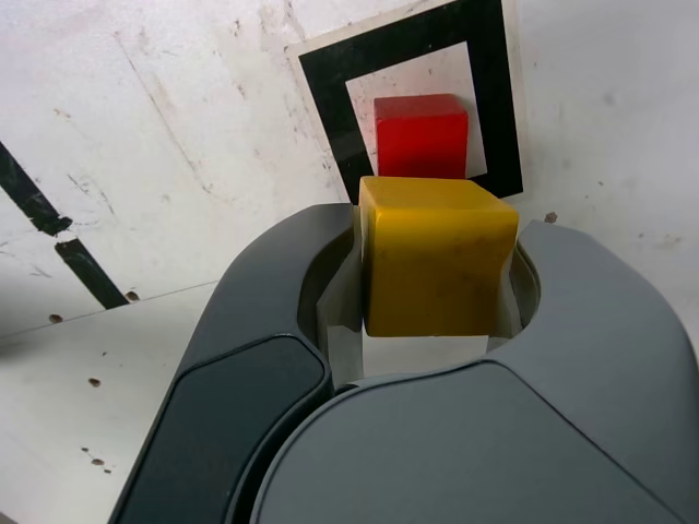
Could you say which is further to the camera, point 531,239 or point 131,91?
point 131,91

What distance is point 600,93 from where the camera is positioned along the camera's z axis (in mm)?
214

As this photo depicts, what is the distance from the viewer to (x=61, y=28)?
20.0 centimetres

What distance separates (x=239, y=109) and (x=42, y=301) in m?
0.20

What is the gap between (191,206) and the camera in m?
0.25

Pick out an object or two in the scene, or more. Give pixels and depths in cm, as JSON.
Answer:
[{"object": "red cube", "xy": [421, 135], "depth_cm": 19.0}]

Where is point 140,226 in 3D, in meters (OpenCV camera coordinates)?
(-0.126, -0.022, 0.260)

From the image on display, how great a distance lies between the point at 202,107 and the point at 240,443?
7.90 inches

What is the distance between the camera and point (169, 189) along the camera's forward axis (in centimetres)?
24.6

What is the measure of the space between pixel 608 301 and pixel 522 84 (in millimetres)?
172

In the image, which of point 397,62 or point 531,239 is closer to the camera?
point 531,239

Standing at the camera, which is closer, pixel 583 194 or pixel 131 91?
pixel 131 91

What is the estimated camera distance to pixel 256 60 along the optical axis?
20.7cm

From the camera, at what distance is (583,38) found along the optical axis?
0.656ft

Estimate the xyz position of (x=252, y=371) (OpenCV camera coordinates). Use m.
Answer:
(-0.015, 0.018, 0.070)

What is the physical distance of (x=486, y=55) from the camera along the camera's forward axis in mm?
204

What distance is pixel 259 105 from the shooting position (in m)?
0.22

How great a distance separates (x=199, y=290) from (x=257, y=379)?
0.23 m
